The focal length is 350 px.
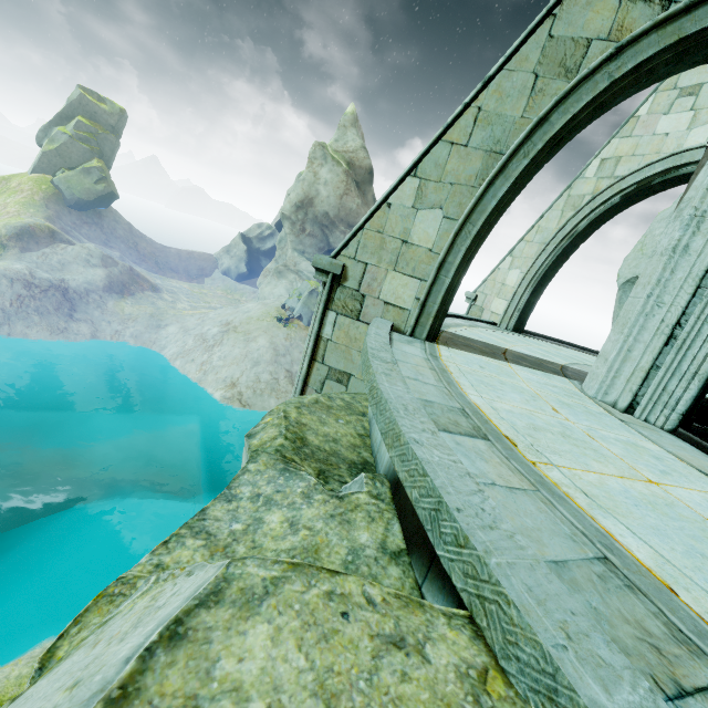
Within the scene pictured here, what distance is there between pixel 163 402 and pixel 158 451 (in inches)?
235

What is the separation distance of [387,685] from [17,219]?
60.4m

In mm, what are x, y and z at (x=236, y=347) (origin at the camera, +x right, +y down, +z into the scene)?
(-11711, -605, 35188)

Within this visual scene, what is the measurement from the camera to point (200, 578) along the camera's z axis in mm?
1227

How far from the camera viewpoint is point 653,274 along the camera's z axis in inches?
166

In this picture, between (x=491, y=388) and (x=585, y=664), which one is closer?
(x=585, y=664)

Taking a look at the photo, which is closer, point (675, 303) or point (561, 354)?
point (675, 303)

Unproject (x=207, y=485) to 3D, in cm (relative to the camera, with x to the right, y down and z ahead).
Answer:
(-1113, 996, 2689)

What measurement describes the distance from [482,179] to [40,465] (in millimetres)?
32913

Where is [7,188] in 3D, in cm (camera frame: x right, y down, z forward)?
(-4696, -2240, 4794)

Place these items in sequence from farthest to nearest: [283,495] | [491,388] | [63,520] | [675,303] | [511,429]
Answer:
[63,520] → [675,303] → [491,388] → [511,429] → [283,495]

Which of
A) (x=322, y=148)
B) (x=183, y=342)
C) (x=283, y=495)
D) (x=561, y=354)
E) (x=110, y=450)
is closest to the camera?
(x=283, y=495)

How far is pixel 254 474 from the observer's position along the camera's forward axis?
2527 millimetres

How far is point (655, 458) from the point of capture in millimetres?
3008

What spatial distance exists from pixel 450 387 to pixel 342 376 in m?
2.41

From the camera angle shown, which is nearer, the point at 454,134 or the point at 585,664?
the point at 585,664

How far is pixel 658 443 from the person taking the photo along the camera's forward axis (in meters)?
3.50

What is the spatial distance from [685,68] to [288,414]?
5716 millimetres

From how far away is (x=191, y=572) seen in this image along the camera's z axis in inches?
53.1

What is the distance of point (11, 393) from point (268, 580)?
1475 inches

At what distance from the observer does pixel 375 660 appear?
99cm

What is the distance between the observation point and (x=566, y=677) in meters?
0.87

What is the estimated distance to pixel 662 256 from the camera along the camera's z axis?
4188mm
